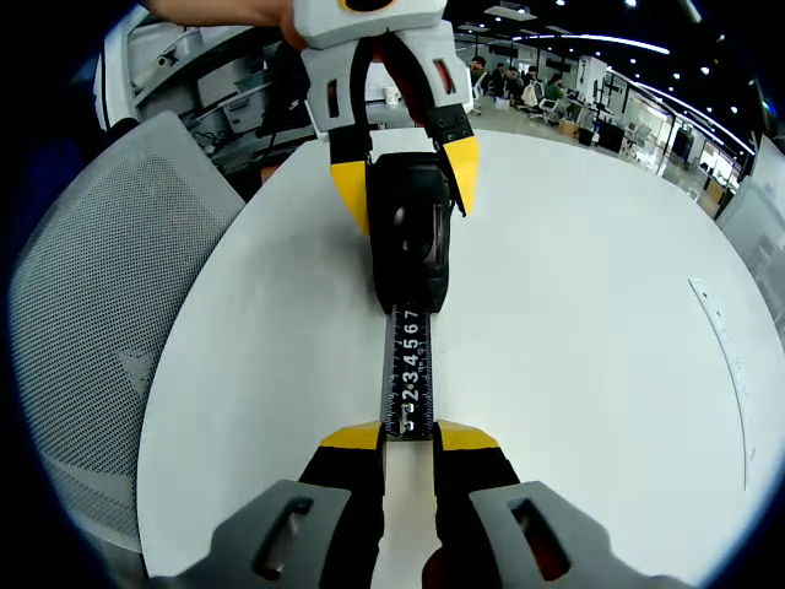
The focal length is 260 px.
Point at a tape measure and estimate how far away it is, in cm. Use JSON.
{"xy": [407, 410], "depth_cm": 11.3}
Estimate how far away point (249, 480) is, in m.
0.102
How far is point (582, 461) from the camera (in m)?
0.099
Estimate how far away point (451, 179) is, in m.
0.139
